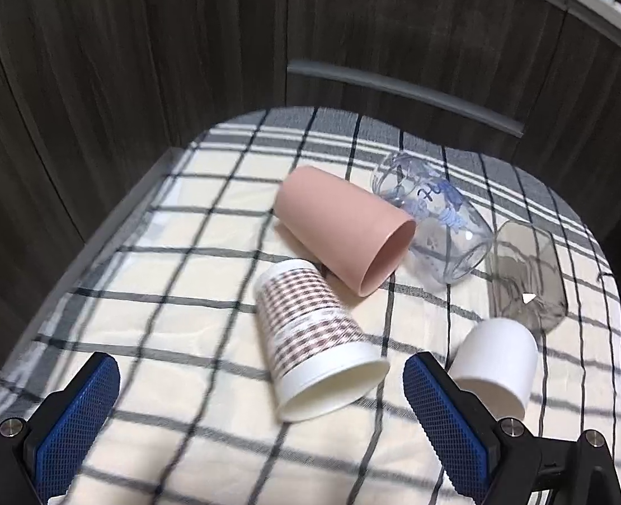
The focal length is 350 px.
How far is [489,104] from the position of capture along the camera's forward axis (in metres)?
0.657

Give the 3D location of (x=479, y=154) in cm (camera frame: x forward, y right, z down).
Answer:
(44.5, 25.0, -14.1)

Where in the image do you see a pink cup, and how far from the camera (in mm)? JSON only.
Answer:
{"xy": [347, 228], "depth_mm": 246}

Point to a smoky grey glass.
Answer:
[526, 278]

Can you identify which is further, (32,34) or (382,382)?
(32,34)

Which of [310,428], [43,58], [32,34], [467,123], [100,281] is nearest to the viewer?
[310,428]

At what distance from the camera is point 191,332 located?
24.2 cm

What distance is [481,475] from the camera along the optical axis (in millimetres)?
60

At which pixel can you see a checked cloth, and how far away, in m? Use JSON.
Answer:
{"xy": [210, 466], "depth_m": 0.184}

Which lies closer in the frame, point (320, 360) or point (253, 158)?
point (320, 360)

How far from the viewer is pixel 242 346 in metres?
0.241

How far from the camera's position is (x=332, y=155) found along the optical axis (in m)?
0.399

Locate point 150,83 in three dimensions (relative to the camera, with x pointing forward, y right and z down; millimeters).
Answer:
(791, -425, -475)

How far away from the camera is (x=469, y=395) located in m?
0.086

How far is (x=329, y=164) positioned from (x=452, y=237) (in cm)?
18.3

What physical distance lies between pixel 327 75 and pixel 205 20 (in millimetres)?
326

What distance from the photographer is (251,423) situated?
0.207 m

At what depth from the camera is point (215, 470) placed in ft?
0.598

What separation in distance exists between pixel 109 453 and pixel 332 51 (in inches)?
31.25

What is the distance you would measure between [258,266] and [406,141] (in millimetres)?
283

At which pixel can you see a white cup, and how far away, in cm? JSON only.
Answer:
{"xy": [498, 362], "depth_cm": 18.8}
